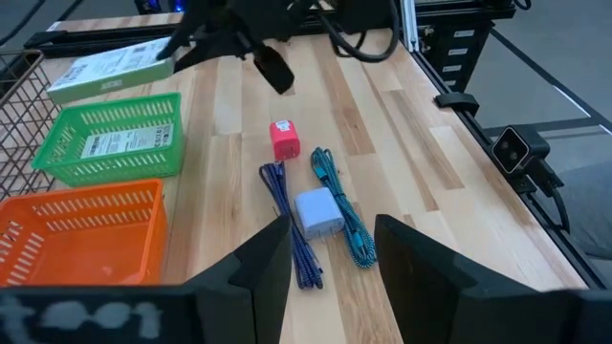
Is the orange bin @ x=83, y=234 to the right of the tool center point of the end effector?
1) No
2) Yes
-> 1)
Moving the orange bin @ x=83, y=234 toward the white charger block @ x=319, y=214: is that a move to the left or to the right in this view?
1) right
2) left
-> 1)
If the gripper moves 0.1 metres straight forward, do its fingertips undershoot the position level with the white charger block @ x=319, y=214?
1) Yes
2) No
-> 1)
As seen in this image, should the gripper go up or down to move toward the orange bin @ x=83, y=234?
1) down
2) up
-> 1)
